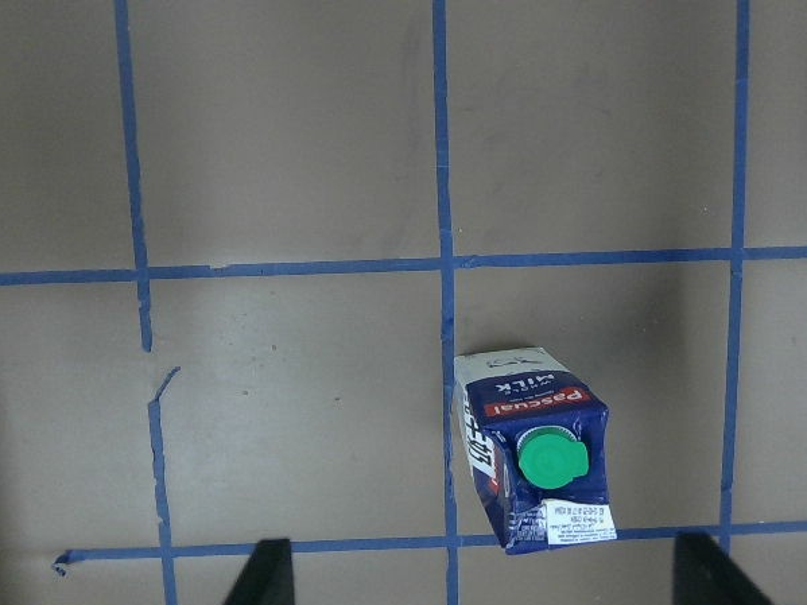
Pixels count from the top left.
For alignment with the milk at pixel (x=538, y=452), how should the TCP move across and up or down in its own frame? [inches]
Move the gripper 1.7 in right and 1.0 in down.
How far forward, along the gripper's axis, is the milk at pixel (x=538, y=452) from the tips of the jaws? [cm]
Still 16.6 cm.
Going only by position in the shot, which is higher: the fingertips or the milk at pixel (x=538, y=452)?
The milk at pixel (x=538, y=452) is higher in the shot.
